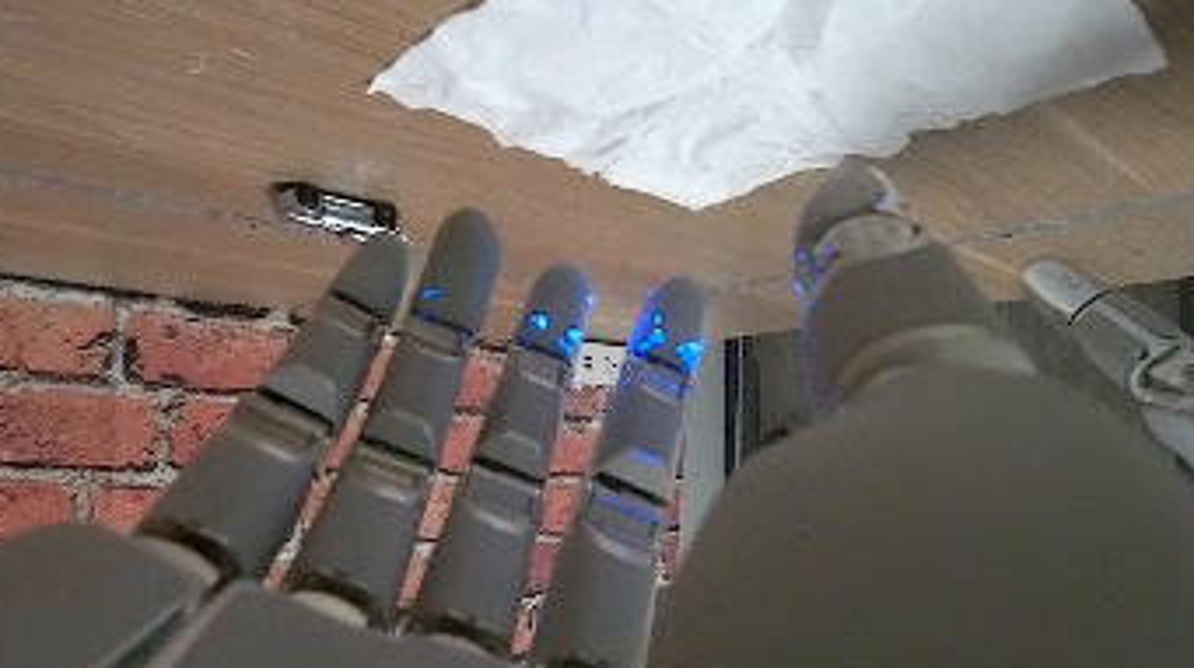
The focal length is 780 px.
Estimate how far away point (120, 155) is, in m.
0.364
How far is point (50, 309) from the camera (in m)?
0.632
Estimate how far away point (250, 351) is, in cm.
73.5
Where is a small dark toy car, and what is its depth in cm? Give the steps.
Pixel: (334, 211)
Edges: (272, 198), (398, 227)
Size in pixels = √((398 − 272)² + (227 − 198)²) = 129 px
True size ≈ 6.7 cm
Depth = focal length × true size ÷ size in pixels = 780 × 6.7 ÷ 129 = 40.5 cm
